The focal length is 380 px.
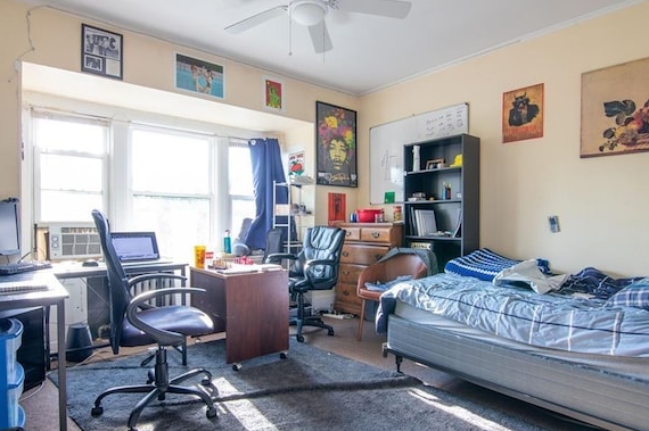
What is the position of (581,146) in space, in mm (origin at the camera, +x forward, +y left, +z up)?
(2967, -1967, 530)

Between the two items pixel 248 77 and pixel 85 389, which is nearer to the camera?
pixel 85 389

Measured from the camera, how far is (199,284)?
123 inches

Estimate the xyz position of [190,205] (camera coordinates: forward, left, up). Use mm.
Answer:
(4102, 1464, 110)

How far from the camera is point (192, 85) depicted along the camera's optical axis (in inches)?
134

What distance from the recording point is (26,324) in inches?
93.5

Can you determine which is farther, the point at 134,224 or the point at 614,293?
the point at 134,224

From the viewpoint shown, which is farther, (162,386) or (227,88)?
(227,88)

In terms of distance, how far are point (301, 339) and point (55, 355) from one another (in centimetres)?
193

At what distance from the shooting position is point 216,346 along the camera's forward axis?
309 centimetres

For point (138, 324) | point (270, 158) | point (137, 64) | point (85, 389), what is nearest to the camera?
point (138, 324)

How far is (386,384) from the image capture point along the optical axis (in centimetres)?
237

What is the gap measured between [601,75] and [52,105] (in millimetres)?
4416

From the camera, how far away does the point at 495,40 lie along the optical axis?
11.0 ft

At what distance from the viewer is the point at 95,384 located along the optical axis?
234cm

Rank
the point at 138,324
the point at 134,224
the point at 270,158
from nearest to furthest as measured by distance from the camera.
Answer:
the point at 138,324 < the point at 134,224 < the point at 270,158

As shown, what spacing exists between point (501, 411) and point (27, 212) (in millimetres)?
3758

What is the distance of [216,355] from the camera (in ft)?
9.48

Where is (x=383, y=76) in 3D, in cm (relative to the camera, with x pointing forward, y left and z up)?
(417, -63, 151)

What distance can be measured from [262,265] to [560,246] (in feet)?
7.85

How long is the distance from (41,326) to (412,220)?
10.3 feet

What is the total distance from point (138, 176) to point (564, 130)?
3.84 meters

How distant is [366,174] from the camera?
15.3 feet
